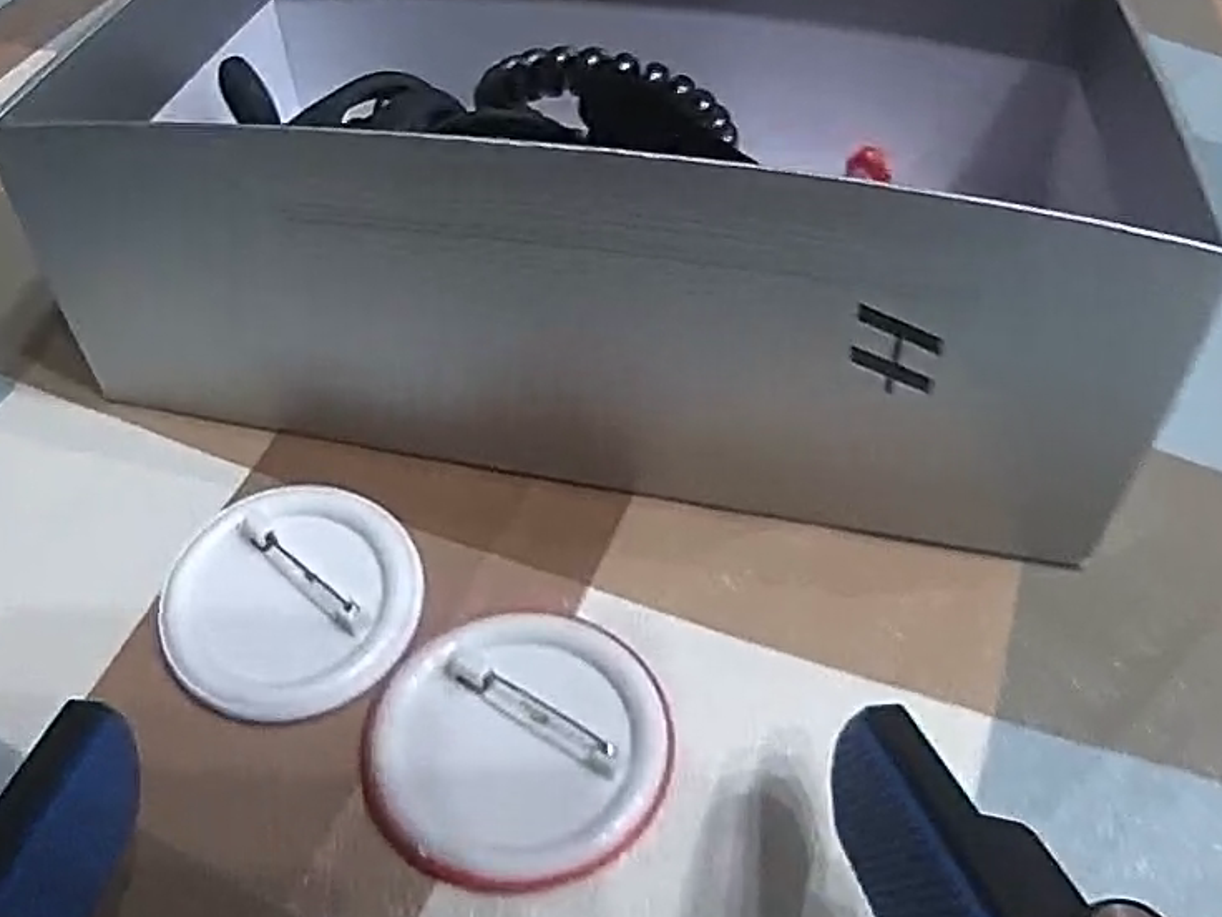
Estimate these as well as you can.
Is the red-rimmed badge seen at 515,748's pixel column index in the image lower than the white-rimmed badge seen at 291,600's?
no
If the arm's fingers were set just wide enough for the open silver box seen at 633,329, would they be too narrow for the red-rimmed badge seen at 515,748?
no
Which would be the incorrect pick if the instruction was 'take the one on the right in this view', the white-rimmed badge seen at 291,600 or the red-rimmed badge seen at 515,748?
the white-rimmed badge
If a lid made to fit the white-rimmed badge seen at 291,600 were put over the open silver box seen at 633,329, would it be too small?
yes
